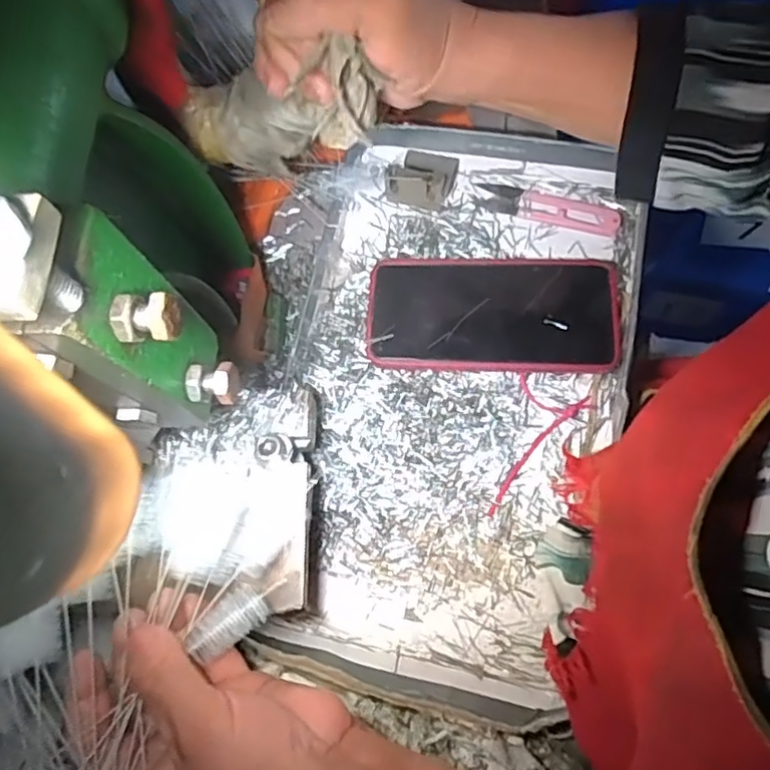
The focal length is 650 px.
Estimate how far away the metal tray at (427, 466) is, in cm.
41.4
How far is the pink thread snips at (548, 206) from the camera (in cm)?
45.6
